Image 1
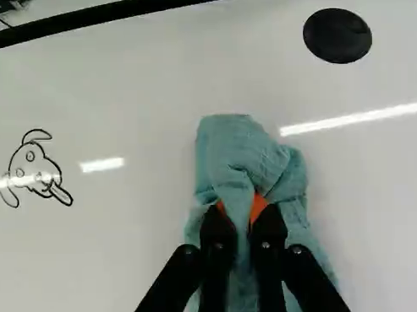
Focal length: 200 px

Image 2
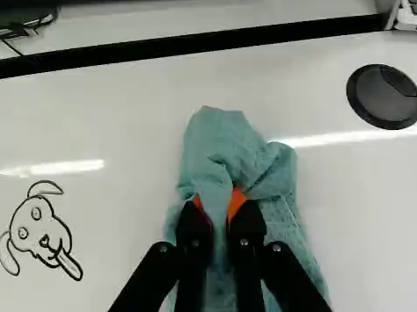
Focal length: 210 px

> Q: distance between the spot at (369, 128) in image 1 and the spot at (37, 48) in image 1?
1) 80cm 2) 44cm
2
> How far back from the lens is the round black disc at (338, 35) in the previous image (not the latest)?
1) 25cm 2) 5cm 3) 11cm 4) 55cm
1
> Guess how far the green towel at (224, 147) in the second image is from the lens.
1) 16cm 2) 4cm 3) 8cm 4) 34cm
1
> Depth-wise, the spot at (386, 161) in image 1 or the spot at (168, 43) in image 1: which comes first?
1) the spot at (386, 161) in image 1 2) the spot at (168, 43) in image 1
1
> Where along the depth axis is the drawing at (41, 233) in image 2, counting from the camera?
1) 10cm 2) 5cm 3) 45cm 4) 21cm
4
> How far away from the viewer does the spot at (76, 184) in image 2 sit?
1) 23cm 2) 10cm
1
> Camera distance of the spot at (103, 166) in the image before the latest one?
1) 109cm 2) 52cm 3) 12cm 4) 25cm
4
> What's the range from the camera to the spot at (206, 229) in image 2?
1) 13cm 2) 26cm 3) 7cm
1
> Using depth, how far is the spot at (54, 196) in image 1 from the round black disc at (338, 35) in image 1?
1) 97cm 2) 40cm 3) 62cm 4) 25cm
2
